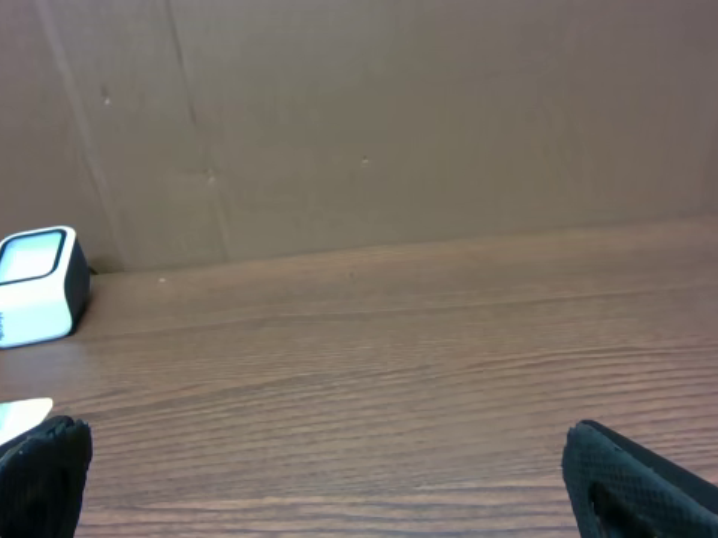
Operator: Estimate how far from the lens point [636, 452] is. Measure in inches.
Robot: 3.1 inches
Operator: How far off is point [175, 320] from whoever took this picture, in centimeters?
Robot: 51.6 centimeters
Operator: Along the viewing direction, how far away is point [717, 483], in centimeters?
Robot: 28.8 centimeters
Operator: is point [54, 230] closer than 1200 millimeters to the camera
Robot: yes
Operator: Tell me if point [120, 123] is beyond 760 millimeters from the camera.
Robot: no
